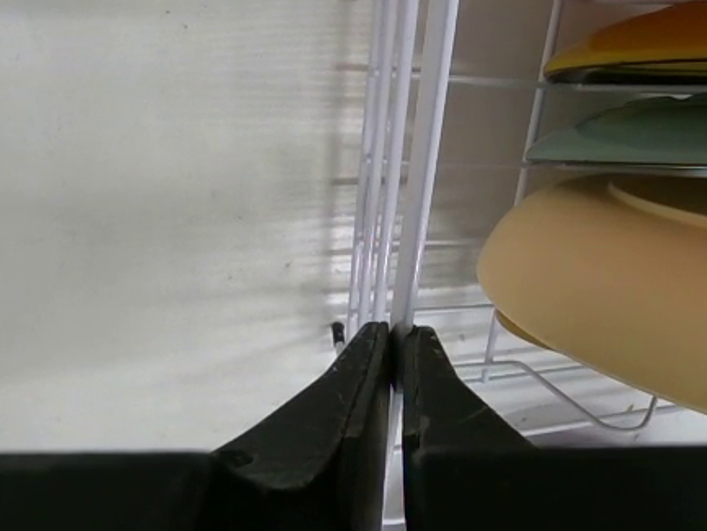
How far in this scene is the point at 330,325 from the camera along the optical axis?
0.277 metres

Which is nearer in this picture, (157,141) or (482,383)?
(157,141)

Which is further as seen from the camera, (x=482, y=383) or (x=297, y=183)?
(x=482, y=383)

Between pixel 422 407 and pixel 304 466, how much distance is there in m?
0.026

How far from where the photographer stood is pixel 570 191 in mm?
178

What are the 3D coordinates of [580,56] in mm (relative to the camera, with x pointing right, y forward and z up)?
(66, 181, 61)

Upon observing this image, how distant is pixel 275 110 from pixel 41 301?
0.109 m

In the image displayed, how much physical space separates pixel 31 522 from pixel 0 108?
0.681 feet

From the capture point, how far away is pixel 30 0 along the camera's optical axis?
197mm

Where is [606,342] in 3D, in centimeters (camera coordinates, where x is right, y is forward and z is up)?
(5.4, 13.1, -1.6)

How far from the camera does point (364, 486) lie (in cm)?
9.3

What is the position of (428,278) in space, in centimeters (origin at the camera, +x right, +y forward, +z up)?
(3.3, 27.6, -0.6)

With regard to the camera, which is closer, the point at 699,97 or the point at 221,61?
the point at 699,97

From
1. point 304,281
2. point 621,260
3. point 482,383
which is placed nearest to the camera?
point 621,260

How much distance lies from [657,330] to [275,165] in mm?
153

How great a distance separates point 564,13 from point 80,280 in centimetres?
20.4

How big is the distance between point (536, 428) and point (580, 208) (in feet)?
0.679

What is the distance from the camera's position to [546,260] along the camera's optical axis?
155 mm

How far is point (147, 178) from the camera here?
0.752ft

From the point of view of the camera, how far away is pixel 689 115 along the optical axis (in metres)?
0.162

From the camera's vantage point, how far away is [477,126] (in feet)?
0.813

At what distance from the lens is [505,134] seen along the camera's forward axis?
0.253m

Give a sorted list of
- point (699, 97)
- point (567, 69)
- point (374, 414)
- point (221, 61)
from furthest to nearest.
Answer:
point (221, 61)
point (567, 69)
point (699, 97)
point (374, 414)
